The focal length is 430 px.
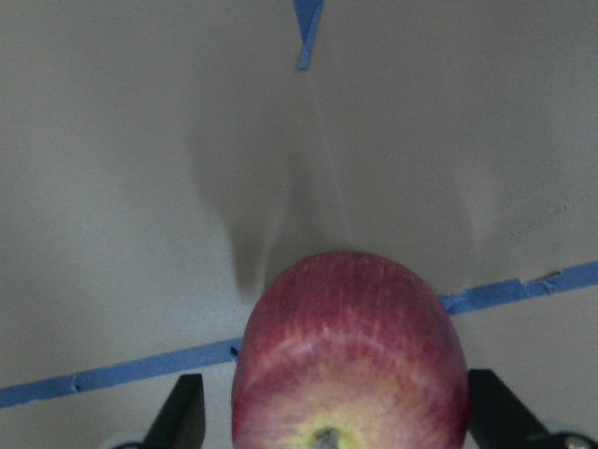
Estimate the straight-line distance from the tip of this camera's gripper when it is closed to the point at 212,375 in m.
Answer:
0.06

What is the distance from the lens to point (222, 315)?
0.17 meters

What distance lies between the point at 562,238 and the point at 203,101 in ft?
0.45

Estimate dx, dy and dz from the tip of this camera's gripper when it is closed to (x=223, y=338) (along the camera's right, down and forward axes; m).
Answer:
(-0.044, -0.012, 0.017)

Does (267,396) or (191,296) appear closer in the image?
(267,396)

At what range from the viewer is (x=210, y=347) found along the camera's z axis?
17.9 cm

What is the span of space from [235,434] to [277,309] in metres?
0.04

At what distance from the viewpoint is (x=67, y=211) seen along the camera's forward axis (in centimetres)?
16.4

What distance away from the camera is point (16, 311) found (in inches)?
7.01

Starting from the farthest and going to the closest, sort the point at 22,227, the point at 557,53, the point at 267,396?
the point at 22,227 > the point at 557,53 > the point at 267,396

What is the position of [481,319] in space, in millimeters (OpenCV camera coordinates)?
(69, 38, 169)

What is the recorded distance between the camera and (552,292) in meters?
0.16

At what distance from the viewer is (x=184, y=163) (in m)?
0.16

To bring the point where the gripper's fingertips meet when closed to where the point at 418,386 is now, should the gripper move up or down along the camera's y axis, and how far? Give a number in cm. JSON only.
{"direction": "up", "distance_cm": 1.8}

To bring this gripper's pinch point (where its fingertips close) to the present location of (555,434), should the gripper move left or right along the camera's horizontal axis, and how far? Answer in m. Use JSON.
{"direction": "right", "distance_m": 0.051}

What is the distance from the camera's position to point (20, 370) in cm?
18.7

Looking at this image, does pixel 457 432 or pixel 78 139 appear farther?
pixel 78 139

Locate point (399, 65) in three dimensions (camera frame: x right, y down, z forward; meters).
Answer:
(0.031, -0.052, 0.143)

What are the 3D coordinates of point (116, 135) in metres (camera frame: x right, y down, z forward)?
(-0.067, -0.031, 0.154)

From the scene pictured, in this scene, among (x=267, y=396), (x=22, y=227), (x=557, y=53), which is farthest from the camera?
(x=22, y=227)

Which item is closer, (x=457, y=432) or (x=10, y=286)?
(x=457, y=432)

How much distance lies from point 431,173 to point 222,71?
0.263 feet

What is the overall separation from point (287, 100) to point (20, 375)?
16.6 cm

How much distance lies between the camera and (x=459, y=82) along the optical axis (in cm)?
14.4

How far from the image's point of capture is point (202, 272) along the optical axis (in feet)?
0.55

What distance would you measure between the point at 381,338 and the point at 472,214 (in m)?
0.07

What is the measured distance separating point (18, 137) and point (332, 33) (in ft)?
0.39
